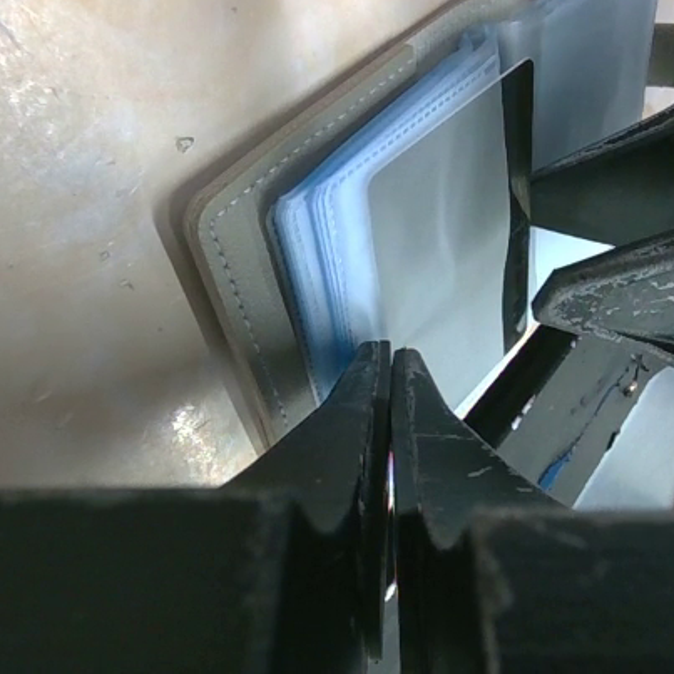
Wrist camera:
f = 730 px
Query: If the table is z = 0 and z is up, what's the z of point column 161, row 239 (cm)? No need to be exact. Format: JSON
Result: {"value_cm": 0}
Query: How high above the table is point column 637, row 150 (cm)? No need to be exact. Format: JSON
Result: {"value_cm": 3}
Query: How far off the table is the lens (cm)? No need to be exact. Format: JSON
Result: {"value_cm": 9}
